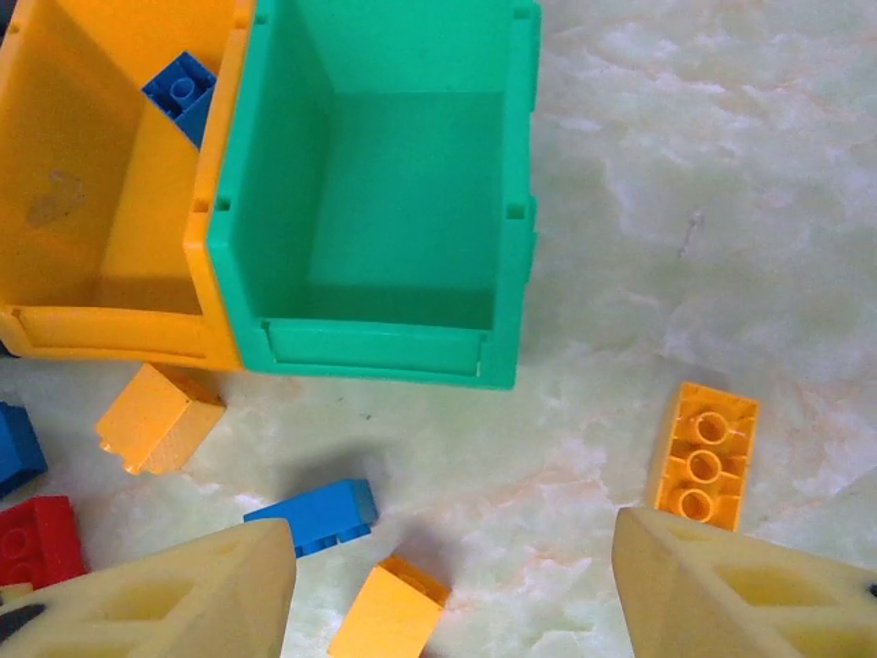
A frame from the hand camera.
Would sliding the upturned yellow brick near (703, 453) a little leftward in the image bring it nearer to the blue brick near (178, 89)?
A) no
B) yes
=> B
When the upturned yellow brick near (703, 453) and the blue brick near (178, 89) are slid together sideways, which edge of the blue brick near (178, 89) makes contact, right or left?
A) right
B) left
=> A
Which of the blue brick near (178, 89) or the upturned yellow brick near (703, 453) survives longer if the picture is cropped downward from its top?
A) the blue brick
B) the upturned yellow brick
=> B
